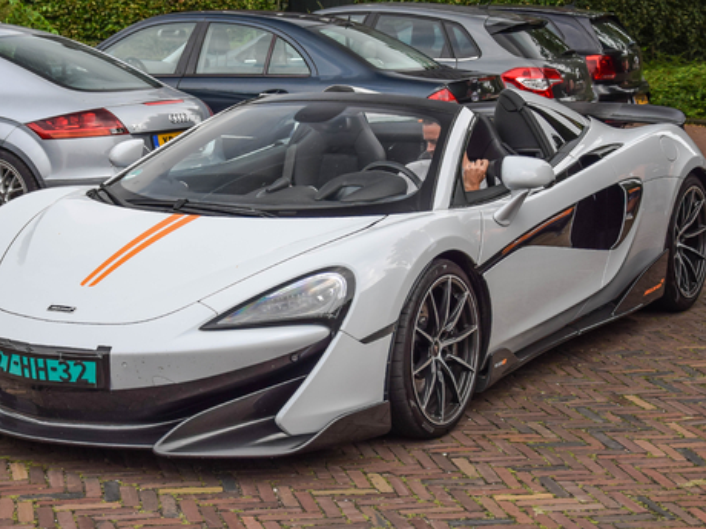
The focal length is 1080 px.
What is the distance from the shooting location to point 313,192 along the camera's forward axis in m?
4.40

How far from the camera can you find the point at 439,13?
10667 mm

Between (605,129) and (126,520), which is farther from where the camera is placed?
(605,129)

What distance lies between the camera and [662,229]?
18.8 feet

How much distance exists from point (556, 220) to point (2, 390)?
247 centimetres

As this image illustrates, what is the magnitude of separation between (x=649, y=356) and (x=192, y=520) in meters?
2.76

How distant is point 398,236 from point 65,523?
1.51 meters

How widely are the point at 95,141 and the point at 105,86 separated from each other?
72 cm

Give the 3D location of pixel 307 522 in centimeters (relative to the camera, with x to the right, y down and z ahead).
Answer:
(-14, 81, 340)

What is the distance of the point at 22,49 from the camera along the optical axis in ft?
24.9

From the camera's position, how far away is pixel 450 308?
4164 millimetres

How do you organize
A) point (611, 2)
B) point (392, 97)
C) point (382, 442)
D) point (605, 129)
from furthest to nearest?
point (611, 2)
point (605, 129)
point (392, 97)
point (382, 442)

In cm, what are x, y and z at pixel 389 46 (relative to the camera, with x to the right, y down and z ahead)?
(30, -182, 907)

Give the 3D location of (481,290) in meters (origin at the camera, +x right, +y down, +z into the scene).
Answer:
(0.51, 0.10, 4.31)

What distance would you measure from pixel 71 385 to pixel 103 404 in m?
0.12

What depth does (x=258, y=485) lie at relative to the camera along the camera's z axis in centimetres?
366

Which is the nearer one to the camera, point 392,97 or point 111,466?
point 111,466

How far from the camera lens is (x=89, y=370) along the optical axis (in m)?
3.49

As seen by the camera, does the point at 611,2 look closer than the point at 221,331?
No

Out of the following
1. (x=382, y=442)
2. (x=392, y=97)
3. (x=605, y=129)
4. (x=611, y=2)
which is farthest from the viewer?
(x=611, y=2)

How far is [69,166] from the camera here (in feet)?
22.8

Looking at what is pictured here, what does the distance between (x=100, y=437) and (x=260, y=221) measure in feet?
3.35

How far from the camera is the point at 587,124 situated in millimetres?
5618
